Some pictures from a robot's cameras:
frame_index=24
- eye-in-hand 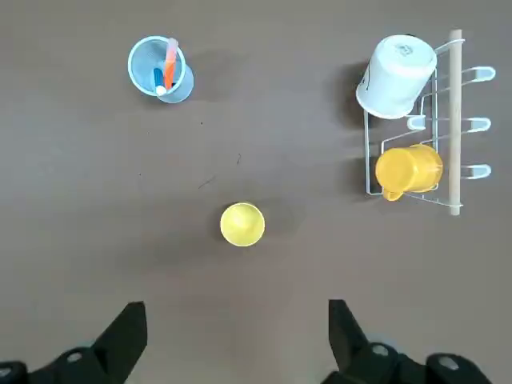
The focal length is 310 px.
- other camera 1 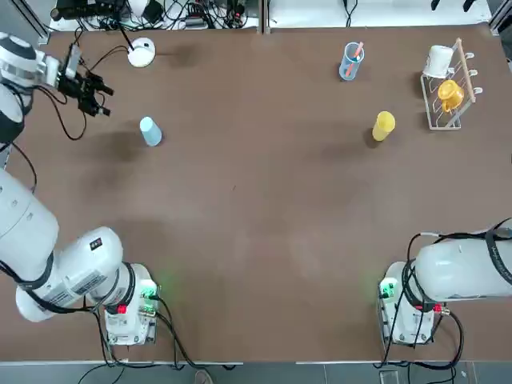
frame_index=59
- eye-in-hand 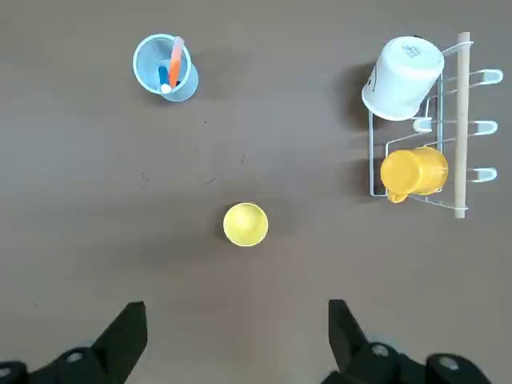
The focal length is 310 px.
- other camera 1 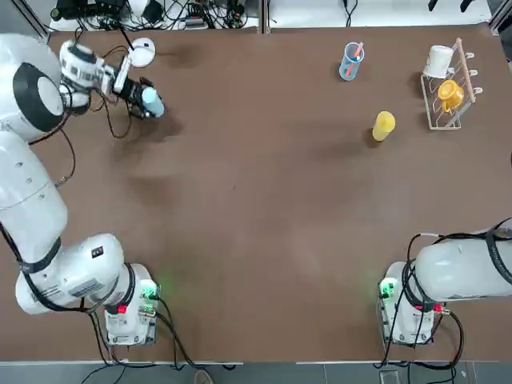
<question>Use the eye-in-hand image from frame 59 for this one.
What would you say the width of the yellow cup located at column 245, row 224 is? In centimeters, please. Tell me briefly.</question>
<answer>8 centimeters or so.</answer>
